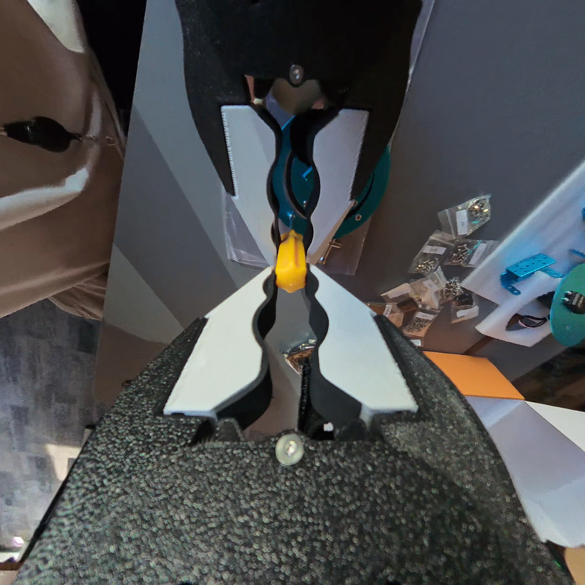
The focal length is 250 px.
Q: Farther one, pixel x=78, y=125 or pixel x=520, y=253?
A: pixel x=520, y=253
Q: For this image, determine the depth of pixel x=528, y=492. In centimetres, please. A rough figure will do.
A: 57
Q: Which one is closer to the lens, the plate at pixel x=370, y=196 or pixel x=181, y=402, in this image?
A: pixel x=181, y=402
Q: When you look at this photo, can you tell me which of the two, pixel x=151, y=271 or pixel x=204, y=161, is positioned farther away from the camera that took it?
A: pixel x=151, y=271
